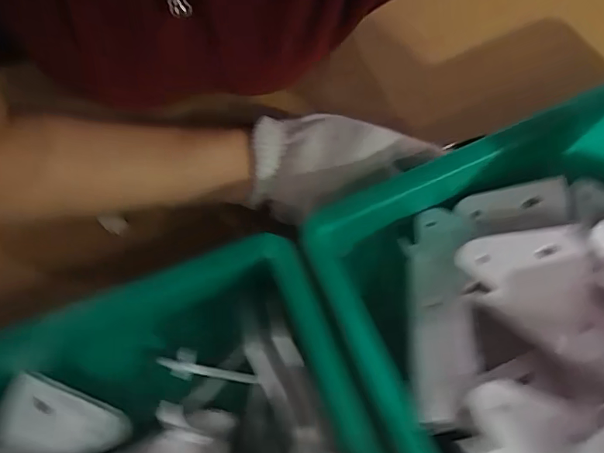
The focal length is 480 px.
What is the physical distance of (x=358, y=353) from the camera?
0.268 meters

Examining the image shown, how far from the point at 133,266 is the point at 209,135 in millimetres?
119

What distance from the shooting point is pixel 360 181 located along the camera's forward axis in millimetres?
330

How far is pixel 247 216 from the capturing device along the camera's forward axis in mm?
375

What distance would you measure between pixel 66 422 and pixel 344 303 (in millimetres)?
200

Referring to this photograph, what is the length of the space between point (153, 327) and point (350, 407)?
152 millimetres

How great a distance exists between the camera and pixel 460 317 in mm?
289

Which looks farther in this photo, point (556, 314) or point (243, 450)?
point (243, 450)

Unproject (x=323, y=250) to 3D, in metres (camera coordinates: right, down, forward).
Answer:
(0.013, 0.014, 0.283)

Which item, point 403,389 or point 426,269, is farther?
point 426,269

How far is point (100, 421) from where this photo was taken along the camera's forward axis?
31.7 centimetres

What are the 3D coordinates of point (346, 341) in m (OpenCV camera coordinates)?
(0.025, 0.064, 0.270)

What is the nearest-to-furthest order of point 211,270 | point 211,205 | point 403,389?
1. point 403,389
2. point 211,270
3. point 211,205

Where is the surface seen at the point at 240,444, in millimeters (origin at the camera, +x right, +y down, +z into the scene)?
(-39, 140, 310)

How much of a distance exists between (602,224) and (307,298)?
178 mm

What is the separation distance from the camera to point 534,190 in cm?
33.2

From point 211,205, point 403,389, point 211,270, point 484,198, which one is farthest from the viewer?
point 211,205

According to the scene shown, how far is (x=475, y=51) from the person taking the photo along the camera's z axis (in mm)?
434

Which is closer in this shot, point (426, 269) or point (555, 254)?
point (555, 254)

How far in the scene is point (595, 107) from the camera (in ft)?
1.057

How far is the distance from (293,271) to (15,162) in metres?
0.191

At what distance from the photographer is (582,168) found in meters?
0.374

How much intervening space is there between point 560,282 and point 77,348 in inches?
12.29
